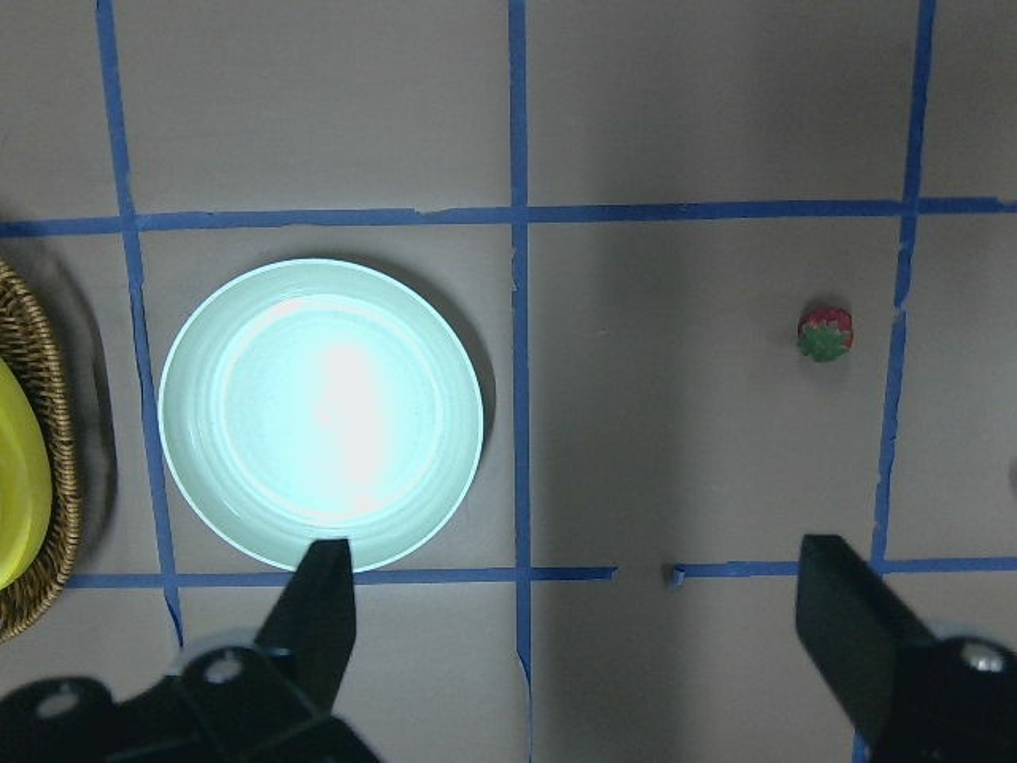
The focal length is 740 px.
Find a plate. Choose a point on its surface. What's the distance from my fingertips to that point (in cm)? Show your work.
Where the fingertips would meet: at (574, 559), depth ≈ 15.9 cm
Plate: at (323, 412), depth ≈ 46.9 cm
Forward = object depth - fingertip depth = 46.9 - 15.9 = 31.0 cm
Right of the fingertips ≈ -13.6 cm
Down from the fingertips ≈ -1.7 cm
Straight-line distance = √(forward² + right² + down²) = √(31.0² + (-13.6)² + (-1.7)²) = 33.9 cm
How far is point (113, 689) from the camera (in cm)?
51.7
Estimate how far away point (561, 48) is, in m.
0.433
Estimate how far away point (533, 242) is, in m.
0.456
